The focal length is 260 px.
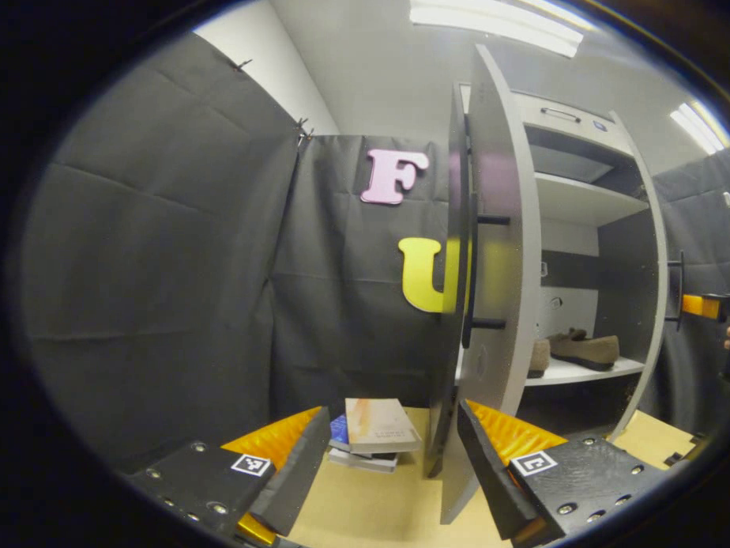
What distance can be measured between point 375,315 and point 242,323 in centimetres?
52.2

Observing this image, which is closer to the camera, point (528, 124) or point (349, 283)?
point (528, 124)

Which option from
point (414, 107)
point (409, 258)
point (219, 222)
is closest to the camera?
point (219, 222)

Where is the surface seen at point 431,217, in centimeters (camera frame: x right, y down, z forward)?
(27.8, -27.1, 101.4)

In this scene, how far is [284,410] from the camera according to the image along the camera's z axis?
94.7 cm

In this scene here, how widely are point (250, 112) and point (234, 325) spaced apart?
96.2cm

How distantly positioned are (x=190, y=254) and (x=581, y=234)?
48.84 inches

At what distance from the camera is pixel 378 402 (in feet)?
2.298

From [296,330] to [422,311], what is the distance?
0.517 metres

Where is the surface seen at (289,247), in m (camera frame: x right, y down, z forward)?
(-0.323, -0.127, 1.040)

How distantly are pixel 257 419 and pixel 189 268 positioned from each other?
737 millimetres

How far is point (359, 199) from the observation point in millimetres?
1064

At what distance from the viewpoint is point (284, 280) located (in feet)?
3.350

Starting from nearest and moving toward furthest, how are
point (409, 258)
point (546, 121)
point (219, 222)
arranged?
point (546, 121), point (219, 222), point (409, 258)

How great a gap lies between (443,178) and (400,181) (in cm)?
20.1

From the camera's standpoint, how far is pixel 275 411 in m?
0.941

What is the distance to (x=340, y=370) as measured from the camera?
0.969 meters

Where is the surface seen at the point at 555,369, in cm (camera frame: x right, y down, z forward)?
(41.9, 24.0, 40.4)

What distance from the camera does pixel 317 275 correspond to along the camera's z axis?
1025 mm

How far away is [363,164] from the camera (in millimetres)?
1102

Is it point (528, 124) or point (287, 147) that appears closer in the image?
point (528, 124)

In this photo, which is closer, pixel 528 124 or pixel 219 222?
pixel 528 124

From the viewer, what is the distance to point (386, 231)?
1.031 m
